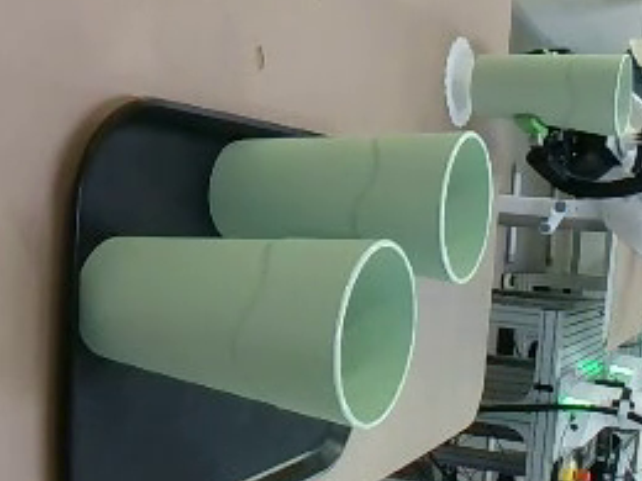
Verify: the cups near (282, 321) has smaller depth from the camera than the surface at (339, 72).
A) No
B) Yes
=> B
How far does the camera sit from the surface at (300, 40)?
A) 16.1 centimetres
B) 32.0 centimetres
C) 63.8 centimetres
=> C
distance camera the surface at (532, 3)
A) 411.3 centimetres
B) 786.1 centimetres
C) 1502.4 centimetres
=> A
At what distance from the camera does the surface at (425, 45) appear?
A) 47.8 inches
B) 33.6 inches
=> B
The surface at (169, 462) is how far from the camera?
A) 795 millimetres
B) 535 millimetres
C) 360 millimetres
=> B
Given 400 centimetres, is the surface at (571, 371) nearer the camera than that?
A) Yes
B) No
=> A
